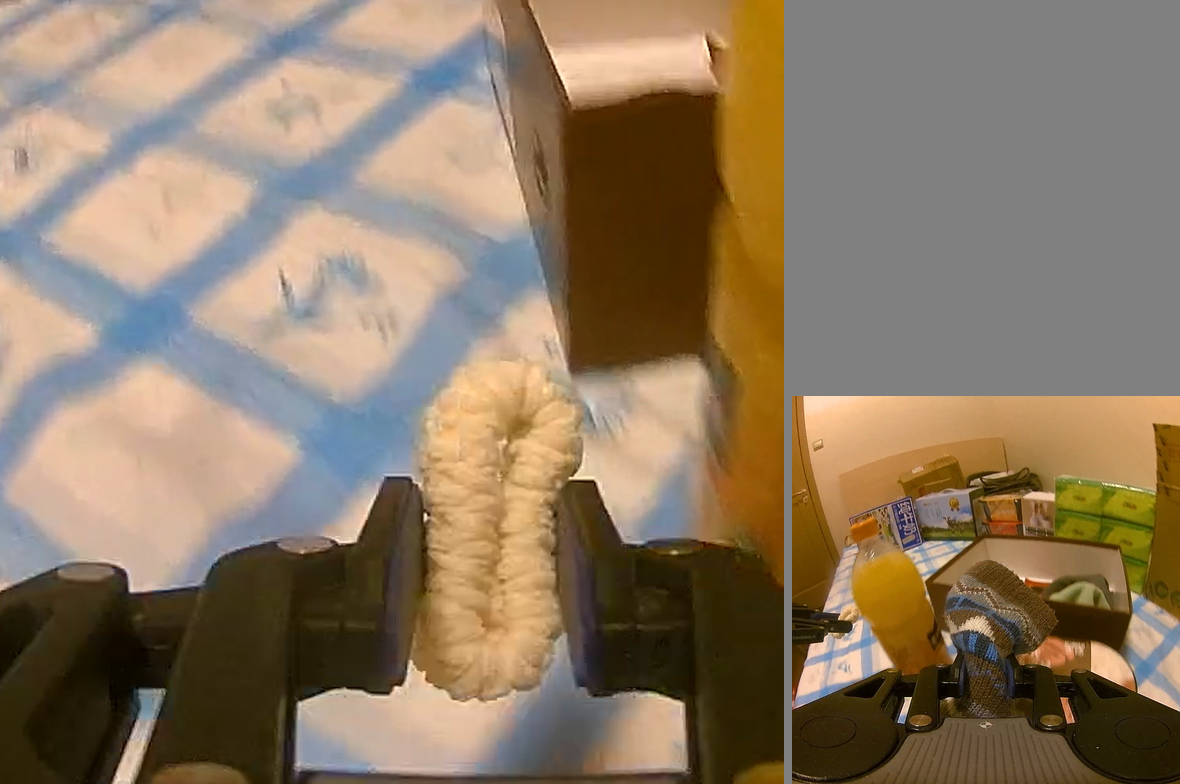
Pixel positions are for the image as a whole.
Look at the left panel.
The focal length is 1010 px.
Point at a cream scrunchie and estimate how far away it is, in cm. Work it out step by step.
Location: (493, 531)
Opposite edges: (490, 701), (503, 359)
Apparent span = √((503 - 490)² + (701 - 359)²) = 342 px
Physical span ≈ 5.5 cm
Depth = focal length × physical span / apparent span = 1010 × 5.5 / 342 = 16.2 cm
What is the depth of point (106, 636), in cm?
8.7
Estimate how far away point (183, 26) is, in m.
0.629
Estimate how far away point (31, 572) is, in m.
0.314
